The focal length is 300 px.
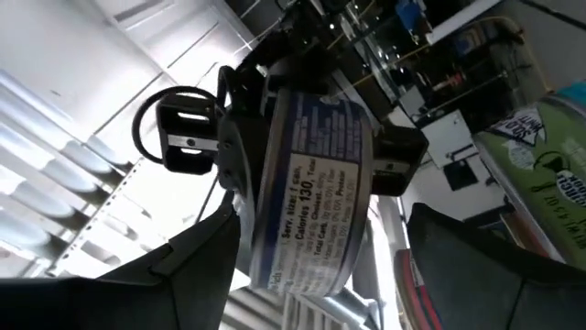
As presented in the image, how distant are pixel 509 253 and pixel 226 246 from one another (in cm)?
7.4

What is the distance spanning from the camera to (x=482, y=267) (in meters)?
0.068

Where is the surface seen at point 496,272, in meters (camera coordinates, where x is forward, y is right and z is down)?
(0.064, 0.044, 0.023)

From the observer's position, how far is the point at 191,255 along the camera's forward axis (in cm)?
7.0

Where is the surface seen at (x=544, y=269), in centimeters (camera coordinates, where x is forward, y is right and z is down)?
(6.0, 5.1, 2.1)

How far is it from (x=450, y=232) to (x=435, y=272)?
0.015 m

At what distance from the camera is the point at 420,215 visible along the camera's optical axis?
9.8 centimetres

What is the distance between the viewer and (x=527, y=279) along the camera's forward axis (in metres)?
0.057

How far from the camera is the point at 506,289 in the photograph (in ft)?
0.203

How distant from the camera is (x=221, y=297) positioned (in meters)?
0.086

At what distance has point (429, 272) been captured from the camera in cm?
9.1

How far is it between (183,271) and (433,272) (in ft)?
0.233

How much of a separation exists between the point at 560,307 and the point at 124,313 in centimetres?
7.3

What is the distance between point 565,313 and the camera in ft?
0.165

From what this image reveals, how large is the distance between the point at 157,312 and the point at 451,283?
0.073 meters

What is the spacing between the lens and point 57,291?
0.118ft

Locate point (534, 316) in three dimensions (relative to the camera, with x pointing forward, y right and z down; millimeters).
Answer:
(56, 46, 28)
